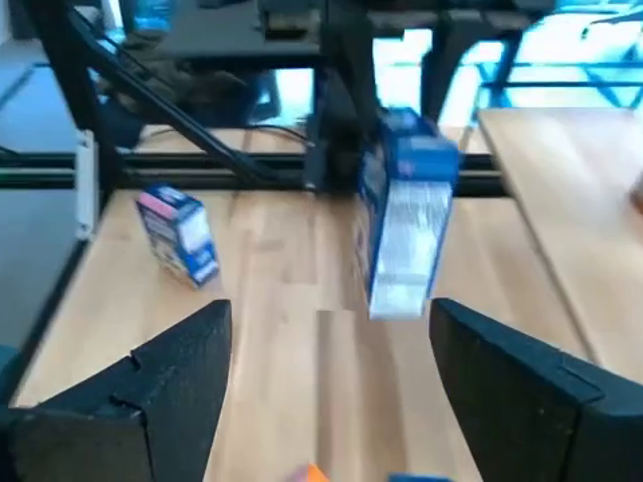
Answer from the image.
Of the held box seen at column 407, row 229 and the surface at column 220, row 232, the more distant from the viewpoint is the surface at column 220, row 232.
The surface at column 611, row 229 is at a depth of 42.5 centimeters.
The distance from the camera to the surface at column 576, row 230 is 42.3 centimeters.
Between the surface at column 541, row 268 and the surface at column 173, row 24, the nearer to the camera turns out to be the surface at column 541, row 268.
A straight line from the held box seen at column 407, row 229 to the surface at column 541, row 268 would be 39.6 centimeters long.
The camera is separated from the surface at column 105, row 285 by 54.5 centimeters.
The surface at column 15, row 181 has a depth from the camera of 67.1 centimeters.
